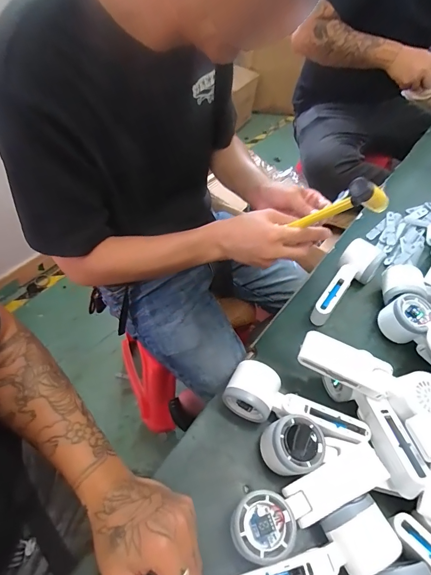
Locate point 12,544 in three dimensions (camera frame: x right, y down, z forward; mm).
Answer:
(-254, 321, 441)

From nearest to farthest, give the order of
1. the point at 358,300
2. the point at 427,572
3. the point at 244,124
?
the point at 427,572 → the point at 358,300 → the point at 244,124

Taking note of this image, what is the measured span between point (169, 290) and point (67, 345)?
840mm

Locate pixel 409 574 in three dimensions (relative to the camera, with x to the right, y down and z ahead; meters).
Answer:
(0.171, 0.253, 0.310)

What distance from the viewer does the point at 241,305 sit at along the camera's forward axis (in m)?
0.898

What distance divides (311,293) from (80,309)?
3.680ft

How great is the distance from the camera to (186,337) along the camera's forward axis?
2.273ft

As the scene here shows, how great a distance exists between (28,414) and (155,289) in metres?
0.379

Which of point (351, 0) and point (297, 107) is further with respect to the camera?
point (297, 107)

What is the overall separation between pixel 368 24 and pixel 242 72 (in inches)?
55.29

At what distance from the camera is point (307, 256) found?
914mm

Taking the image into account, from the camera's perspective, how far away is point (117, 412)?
120.0 cm

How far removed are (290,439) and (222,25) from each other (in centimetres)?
44.8

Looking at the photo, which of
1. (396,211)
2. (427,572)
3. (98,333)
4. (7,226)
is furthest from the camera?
(98,333)

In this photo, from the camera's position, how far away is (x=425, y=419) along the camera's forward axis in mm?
361

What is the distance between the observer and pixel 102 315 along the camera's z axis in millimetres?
1395

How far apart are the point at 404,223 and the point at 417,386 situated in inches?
15.41

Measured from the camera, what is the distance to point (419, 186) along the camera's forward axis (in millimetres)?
814

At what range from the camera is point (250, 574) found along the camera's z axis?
32.0 centimetres

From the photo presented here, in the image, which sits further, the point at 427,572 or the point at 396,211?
the point at 396,211

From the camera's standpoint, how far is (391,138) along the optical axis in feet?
4.305

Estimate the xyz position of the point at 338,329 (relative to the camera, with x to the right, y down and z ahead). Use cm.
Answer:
(18.5, 6.4, 53.1)
